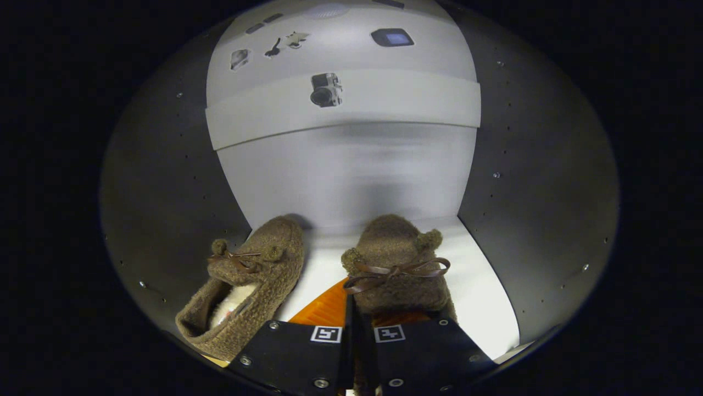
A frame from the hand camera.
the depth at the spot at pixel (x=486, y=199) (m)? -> 0.180 m
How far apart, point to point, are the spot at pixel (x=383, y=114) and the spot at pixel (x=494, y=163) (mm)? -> 141 mm
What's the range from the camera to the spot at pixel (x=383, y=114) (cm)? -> 16.8 cm
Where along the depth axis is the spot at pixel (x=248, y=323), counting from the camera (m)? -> 0.087 m
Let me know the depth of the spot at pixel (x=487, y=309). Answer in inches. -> 4.8 in
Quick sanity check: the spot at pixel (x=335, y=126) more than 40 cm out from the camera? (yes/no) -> no
